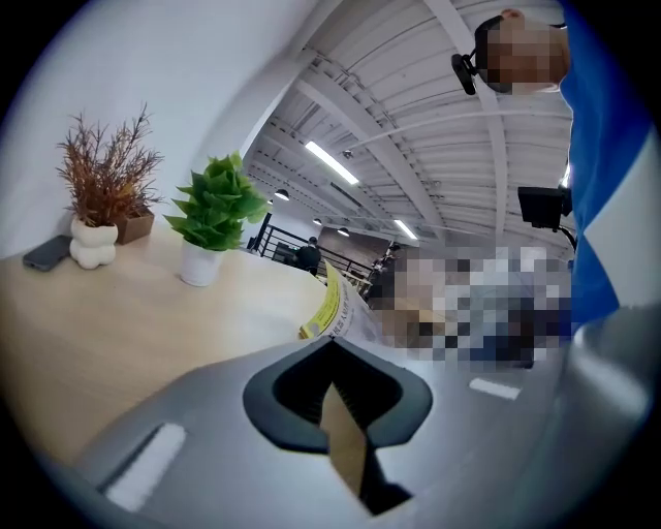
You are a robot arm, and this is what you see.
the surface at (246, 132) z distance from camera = 986 millimetres.
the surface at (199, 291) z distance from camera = 287 millimetres.
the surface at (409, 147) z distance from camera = 1979 millimetres.
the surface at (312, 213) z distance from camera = 4880 millimetres.
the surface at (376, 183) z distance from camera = 3482 millimetres.
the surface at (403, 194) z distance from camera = 3360 millimetres.
